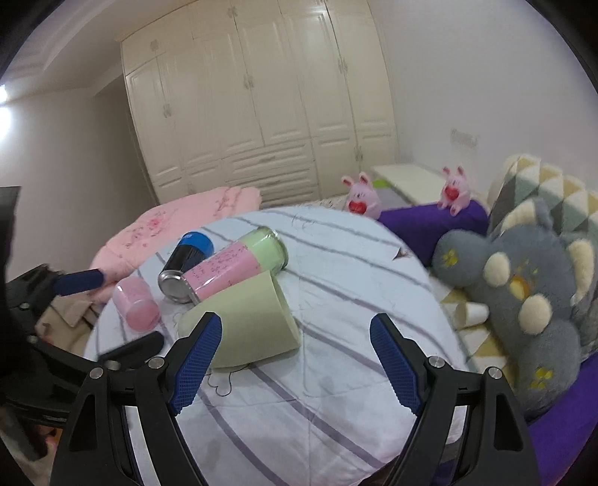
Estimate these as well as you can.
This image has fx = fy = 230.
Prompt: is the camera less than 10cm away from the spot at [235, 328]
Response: nope

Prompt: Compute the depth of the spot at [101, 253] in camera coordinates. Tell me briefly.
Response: From the lens, the spot at [101, 253] is about 91.9cm away.

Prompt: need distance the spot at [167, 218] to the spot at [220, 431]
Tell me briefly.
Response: A straight line from the spot at [167, 218] to the spot at [220, 431] would be 134.9cm long.

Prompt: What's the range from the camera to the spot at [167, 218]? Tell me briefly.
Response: The distance between the lens and the spot at [167, 218] is 123.0cm.

